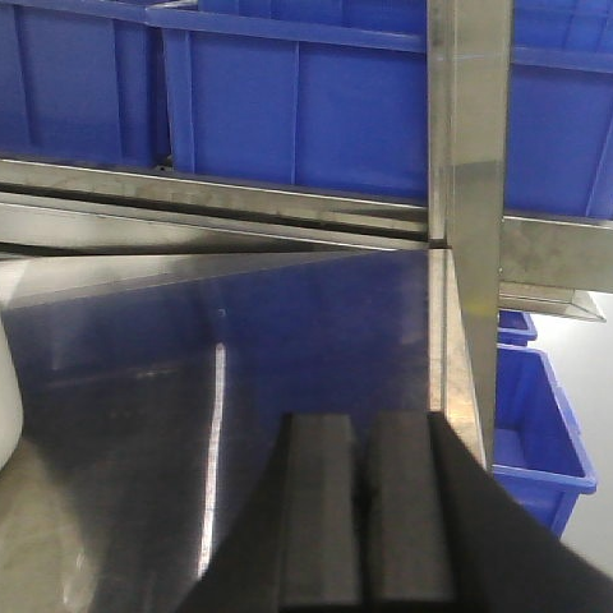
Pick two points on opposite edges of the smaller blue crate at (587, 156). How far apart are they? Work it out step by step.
Physical size: about 14.0 cm
Opposite edges: (583, 215), (595, 53)
Size in pixels = sqrt((595 - 583)^2 + (215 - 53)^2) = 162 px
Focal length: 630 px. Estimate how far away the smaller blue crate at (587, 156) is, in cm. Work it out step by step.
Distance from the camera = focal length * physical size / size in pixels = 630 * 14.0 / 162 = 54.4 cm
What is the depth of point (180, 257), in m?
0.55
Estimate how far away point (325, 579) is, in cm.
7.5
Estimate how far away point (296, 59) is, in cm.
55.0
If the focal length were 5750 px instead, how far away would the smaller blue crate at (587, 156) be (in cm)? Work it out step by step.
Distance from the camera = focal length * physical size / size in pixels = 5750 * 14.0 / 162 = 496.9 cm
